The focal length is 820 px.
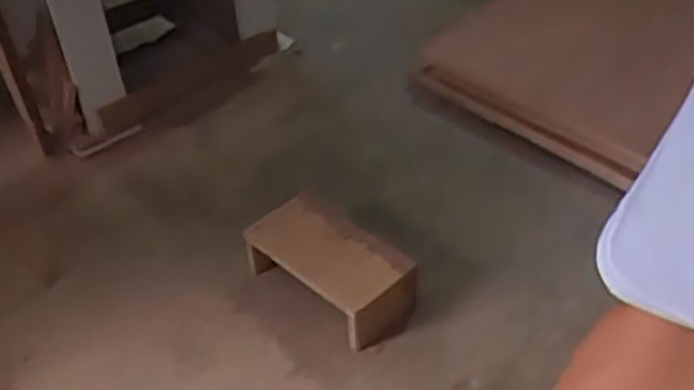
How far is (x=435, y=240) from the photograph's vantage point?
1884 mm

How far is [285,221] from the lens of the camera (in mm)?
1839

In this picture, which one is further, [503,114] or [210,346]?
[503,114]

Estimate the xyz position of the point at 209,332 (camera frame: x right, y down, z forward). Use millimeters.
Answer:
(-305, 307, 1816)

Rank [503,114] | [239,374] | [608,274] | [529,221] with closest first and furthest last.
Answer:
[608,274] < [239,374] < [529,221] < [503,114]

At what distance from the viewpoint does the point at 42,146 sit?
8.063 feet

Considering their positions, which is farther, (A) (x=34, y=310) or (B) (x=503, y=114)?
(B) (x=503, y=114)

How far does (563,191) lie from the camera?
2004 mm

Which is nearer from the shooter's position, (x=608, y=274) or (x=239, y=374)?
(x=608, y=274)

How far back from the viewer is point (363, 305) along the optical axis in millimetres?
1658

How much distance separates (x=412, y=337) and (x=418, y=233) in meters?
0.26

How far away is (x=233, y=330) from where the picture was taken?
71.83 inches

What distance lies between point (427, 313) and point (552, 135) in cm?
70.9

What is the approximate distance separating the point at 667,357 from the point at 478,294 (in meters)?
1.36

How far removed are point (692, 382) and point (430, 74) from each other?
2.10m

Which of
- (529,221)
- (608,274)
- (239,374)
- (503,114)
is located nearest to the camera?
(608,274)

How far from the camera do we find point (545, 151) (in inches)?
85.69

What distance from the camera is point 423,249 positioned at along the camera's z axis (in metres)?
1.86

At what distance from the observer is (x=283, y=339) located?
5.930ft

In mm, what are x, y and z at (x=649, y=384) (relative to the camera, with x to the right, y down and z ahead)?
(177, 111, 473)

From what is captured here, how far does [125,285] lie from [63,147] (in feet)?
2.01

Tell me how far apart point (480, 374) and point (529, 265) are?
1.000 feet

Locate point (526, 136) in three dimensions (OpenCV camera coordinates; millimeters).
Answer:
(485, -155, 2227)
